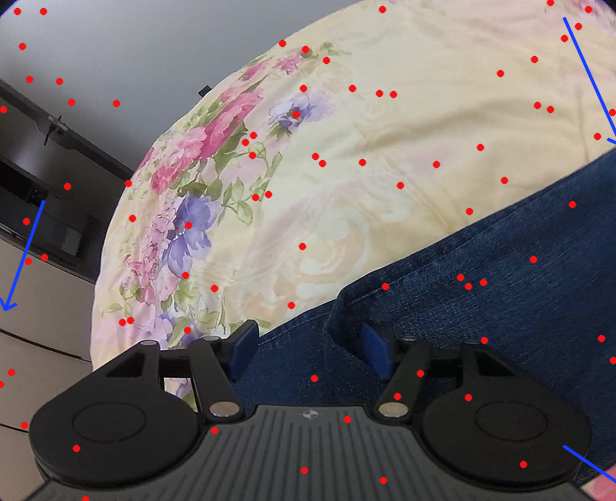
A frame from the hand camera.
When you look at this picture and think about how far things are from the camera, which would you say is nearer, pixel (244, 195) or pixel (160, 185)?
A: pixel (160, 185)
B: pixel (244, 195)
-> B
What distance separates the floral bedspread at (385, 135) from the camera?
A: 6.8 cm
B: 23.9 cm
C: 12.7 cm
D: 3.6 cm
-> B
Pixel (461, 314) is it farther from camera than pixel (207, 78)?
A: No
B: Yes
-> A
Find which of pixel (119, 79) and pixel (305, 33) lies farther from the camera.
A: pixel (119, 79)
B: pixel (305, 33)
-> A
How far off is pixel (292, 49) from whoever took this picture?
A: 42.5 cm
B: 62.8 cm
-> A
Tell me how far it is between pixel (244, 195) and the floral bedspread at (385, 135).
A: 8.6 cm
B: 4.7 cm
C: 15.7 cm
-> C
